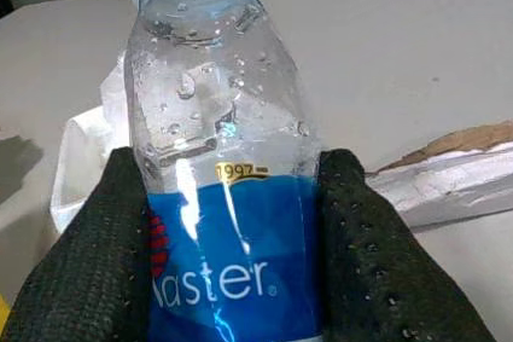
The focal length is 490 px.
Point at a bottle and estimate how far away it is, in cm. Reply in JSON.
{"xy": [226, 145], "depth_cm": 8.0}
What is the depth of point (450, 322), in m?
0.06
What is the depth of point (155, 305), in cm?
7.5
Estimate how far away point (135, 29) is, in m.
0.10
